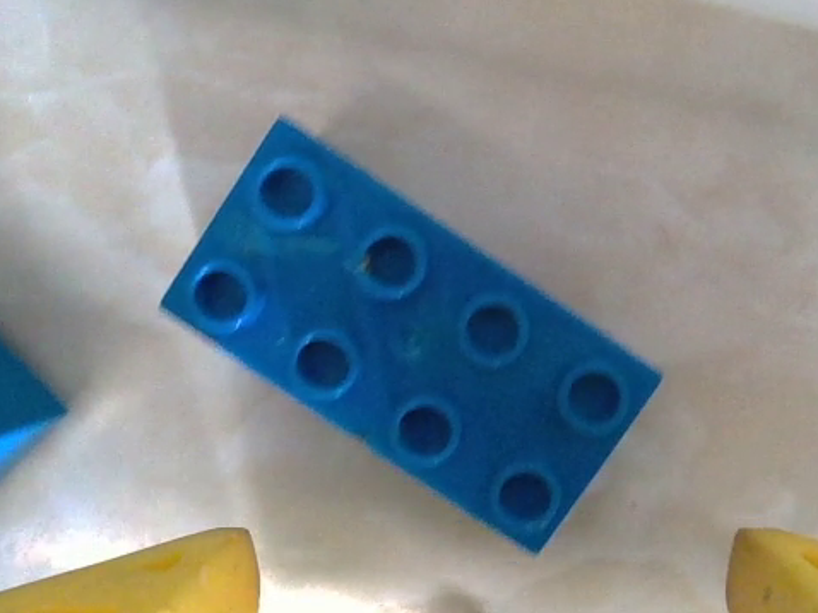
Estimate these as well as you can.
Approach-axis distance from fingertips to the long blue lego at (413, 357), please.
roughly 1.0 cm
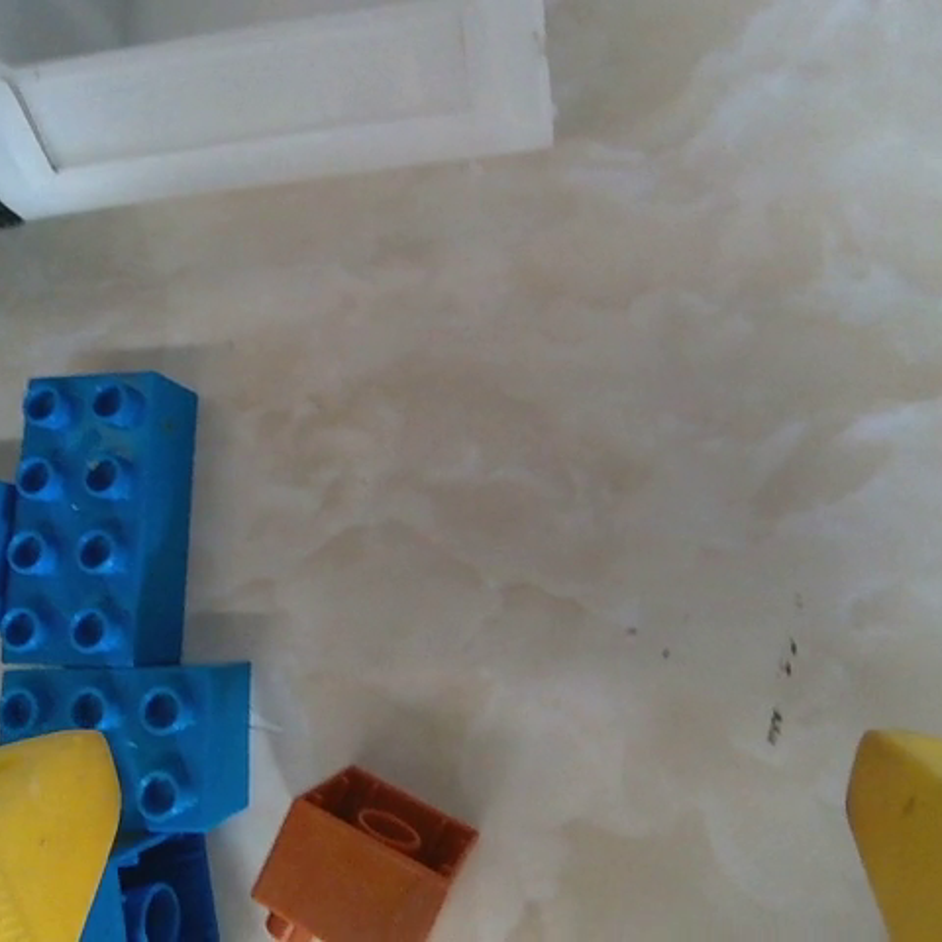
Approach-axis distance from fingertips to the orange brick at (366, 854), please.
roughly 2.4 cm
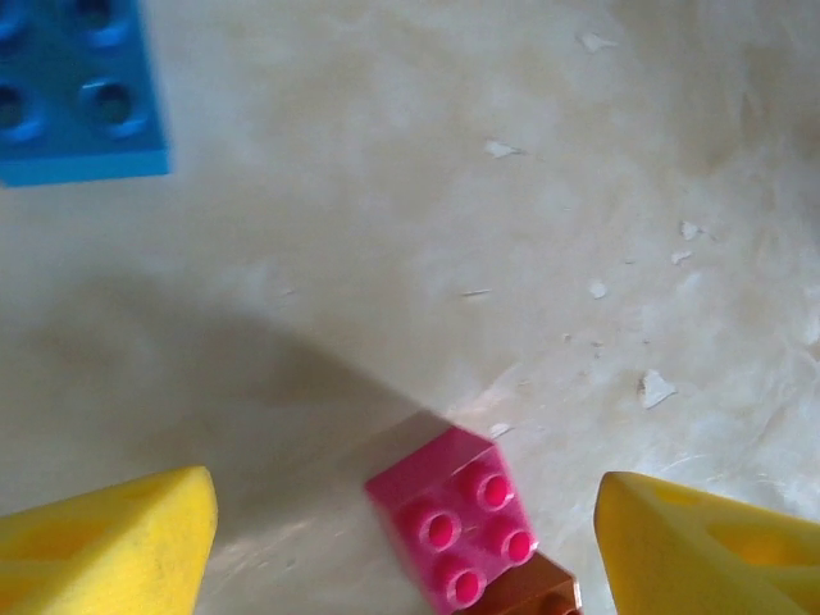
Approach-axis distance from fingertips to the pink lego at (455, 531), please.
roughly 1.1 cm
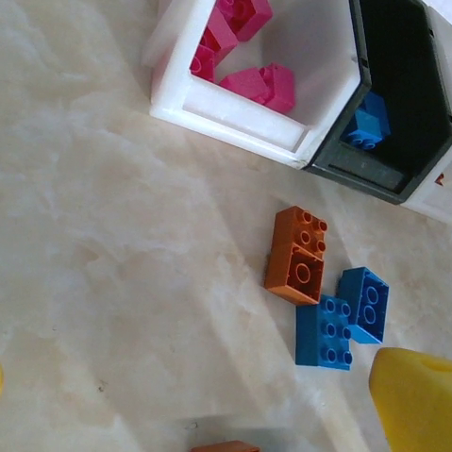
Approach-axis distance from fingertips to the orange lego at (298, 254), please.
roughly 14.8 cm
